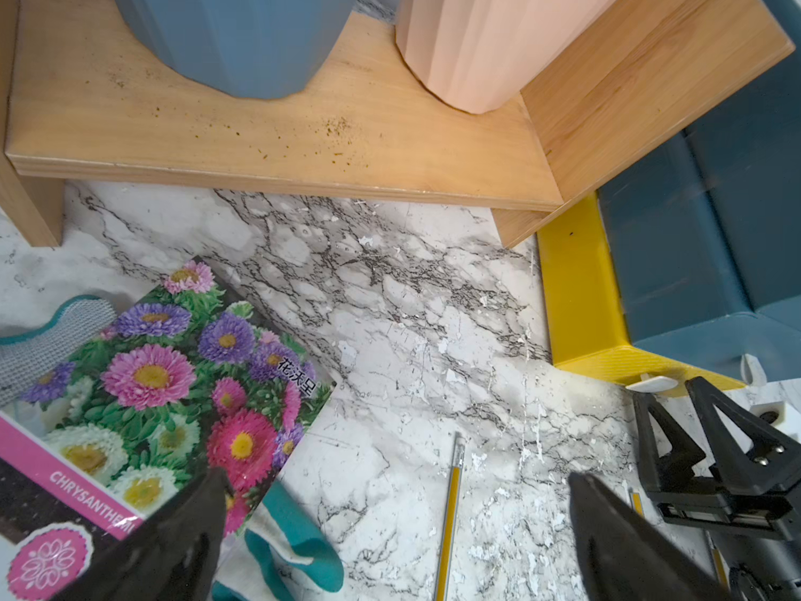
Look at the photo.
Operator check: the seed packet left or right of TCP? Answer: Left, that's it.
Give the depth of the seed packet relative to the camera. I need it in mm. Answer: Maybe 178 mm.
